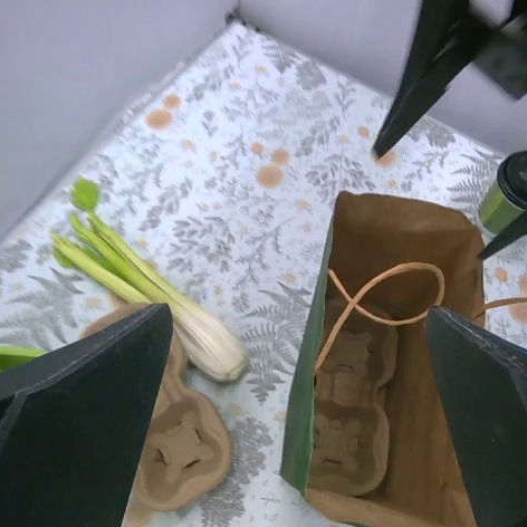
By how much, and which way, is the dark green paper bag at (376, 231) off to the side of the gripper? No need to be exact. right: 6 centimeters
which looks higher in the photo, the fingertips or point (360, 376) the fingertips
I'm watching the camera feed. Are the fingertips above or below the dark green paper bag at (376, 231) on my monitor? below
